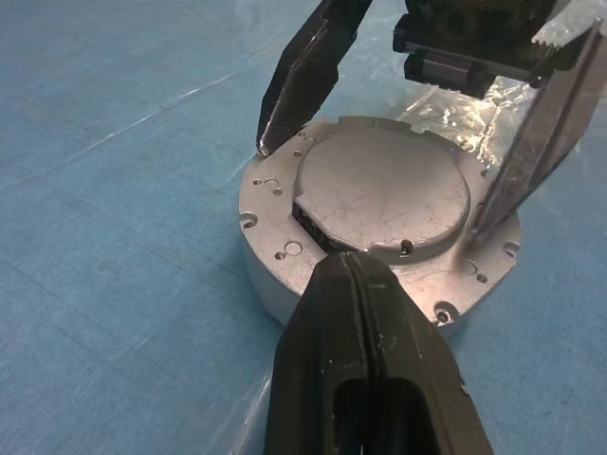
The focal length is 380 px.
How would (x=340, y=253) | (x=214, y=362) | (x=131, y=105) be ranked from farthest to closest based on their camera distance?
1. (x=131, y=105)
2. (x=214, y=362)
3. (x=340, y=253)

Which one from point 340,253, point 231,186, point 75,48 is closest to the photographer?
point 340,253

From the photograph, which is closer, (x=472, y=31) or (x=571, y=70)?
(x=571, y=70)

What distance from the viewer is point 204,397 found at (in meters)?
0.122

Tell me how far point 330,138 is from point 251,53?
19.2 cm

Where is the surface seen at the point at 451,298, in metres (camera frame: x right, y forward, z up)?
(0.040, 0.100, -0.018)

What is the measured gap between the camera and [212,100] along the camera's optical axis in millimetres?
237

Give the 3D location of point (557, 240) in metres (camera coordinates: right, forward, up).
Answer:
(0.120, 0.175, -0.005)

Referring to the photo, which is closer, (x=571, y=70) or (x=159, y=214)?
(x=571, y=70)

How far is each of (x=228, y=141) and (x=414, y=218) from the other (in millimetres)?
133

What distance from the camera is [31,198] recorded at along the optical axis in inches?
6.77

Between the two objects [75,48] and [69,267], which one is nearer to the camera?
[69,267]

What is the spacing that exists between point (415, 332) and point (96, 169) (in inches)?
7.16

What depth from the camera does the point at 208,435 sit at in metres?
0.115

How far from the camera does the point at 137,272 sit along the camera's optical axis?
0.150 meters

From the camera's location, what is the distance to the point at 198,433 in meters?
0.115

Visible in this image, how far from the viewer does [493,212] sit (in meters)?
0.109

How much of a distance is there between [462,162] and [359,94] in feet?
0.477

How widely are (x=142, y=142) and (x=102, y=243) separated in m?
0.071

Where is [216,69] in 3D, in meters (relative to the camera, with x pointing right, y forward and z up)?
(-0.063, 0.264, 0.115)

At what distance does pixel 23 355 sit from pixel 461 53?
190 millimetres

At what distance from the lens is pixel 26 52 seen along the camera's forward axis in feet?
0.872

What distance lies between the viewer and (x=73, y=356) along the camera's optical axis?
0.126 metres
